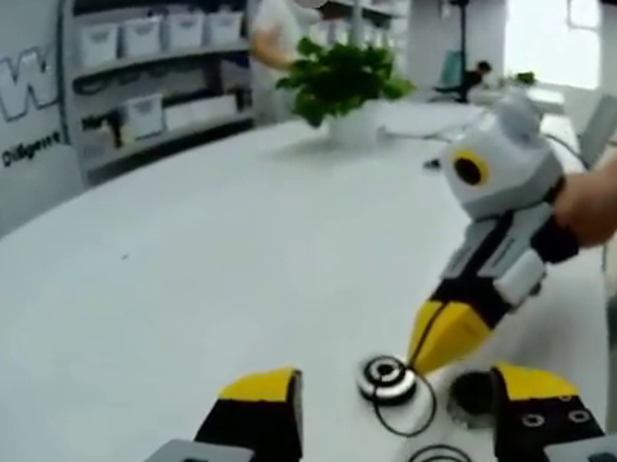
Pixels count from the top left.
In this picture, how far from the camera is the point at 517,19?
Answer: 3.381 m
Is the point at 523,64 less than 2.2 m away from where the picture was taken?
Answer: no
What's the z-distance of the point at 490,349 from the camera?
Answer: 0.226 m
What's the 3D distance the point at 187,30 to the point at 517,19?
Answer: 4.509 m
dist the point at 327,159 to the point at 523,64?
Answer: 4.688 m
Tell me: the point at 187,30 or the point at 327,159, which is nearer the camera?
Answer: the point at 327,159
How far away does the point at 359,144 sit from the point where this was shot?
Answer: 0.849 m
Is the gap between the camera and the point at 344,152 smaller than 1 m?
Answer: yes
